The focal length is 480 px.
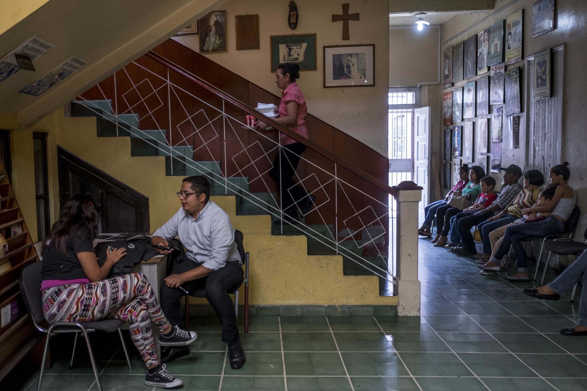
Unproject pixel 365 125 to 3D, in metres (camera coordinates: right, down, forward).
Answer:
(0.83, -0.81, 5.57)

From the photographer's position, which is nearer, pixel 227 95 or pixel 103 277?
pixel 103 277

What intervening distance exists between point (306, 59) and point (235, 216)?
2.40m

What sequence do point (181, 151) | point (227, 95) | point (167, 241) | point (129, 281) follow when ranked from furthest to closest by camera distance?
point (181, 151) → point (227, 95) → point (167, 241) → point (129, 281)

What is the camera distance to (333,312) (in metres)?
3.93

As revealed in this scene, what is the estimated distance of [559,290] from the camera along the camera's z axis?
4.10 meters

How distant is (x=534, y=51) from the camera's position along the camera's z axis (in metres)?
5.96

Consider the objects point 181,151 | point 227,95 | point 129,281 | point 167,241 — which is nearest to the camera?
point 129,281

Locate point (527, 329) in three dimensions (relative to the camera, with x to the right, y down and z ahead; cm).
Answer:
(177, 102, 365)

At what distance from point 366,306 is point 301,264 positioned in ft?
2.09

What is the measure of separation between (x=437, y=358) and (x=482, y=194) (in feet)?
12.9

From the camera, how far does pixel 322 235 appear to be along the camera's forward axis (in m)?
4.16

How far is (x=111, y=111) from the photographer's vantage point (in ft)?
15.7

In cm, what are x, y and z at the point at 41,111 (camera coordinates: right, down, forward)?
(-177, -59, 338)

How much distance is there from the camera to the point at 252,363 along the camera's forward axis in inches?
122

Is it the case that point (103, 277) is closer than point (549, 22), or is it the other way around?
point (103, 277)

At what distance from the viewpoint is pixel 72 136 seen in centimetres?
408

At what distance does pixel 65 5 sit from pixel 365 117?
3836mm

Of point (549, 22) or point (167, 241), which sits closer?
point (167, 241)

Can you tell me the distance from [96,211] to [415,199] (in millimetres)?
2353

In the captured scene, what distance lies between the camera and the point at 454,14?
832 centimetres

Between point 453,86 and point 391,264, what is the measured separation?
15.1ft

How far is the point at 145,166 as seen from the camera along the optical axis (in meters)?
4.04
